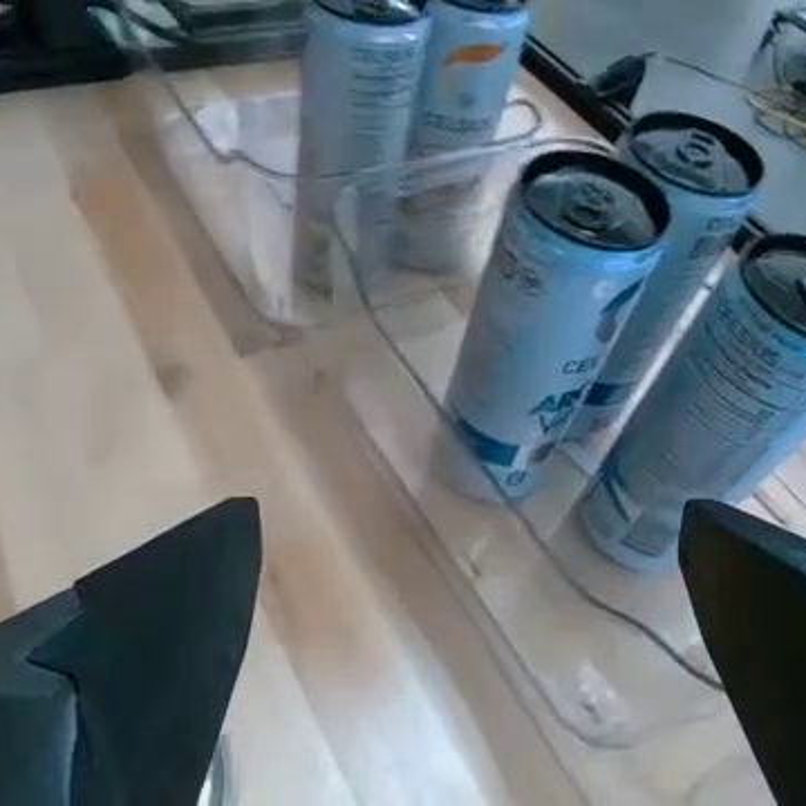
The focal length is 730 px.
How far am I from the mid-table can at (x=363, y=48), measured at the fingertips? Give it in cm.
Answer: roughly 26.5 cm
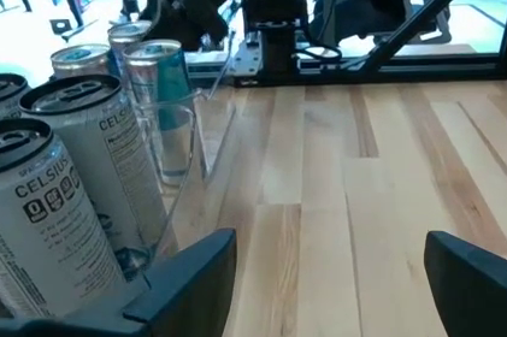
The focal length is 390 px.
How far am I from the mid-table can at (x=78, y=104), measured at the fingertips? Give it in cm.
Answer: roughly 17.6 cm
